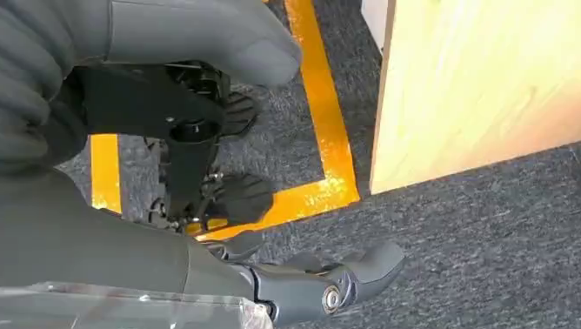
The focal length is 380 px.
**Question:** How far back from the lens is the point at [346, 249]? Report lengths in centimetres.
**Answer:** 71.0

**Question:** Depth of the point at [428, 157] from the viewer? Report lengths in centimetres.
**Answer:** 60.8

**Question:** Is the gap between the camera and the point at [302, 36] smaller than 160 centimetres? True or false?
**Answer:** true

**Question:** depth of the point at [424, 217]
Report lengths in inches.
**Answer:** 27.9

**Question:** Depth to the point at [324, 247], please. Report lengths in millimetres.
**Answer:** 719

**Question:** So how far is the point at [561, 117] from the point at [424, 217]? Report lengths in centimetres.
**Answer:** 28.1

